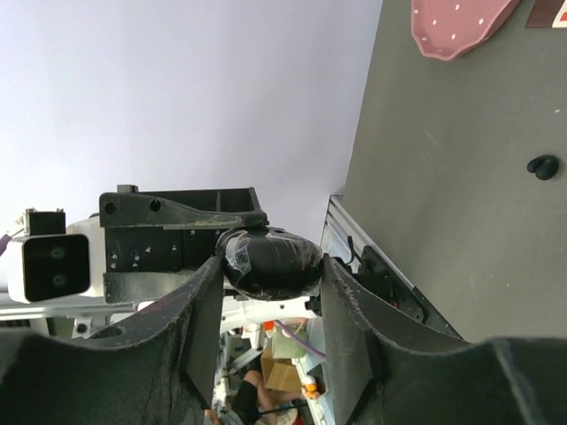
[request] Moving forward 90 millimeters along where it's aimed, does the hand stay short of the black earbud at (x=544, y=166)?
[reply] Yes.
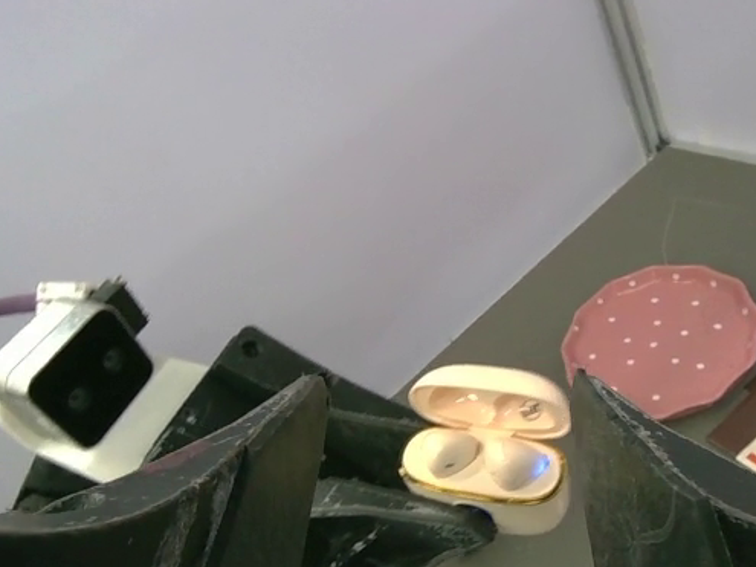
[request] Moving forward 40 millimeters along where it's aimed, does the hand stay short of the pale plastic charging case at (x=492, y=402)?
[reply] No.
